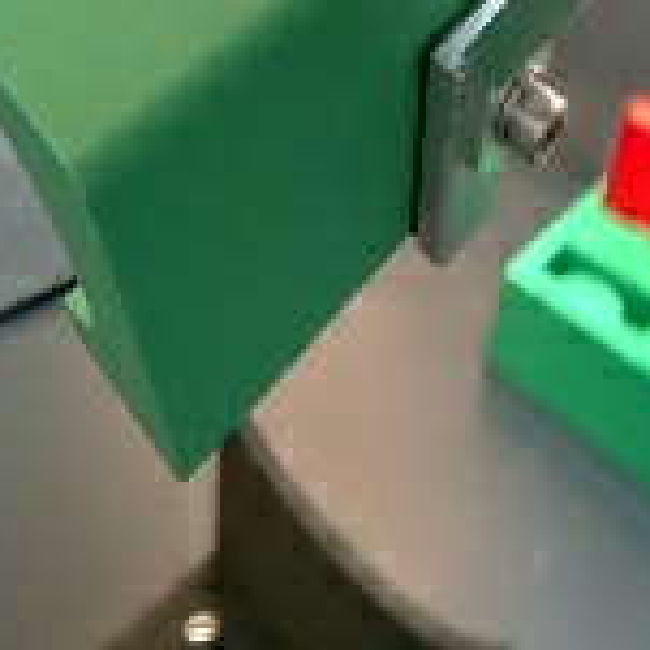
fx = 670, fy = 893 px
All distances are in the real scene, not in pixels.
line length pixel (286,570) to pixel (165,131)	18.2 cm
pixel (342,445) camera range	34.2 cm
pixel (49,570) ↔ pixel (557,617) distance	21.3 cm
pixel (286,570) depth from viewpoint	25.0 cm
camera-to-pixel (557,617) distance	29.0 cm
pixel (591,553) distance from viewpoint	31.5 cm
pixel (49,570) depth from viewpoint	27.8 cm
viewer distance to pixel (544,548)	31.4 cm
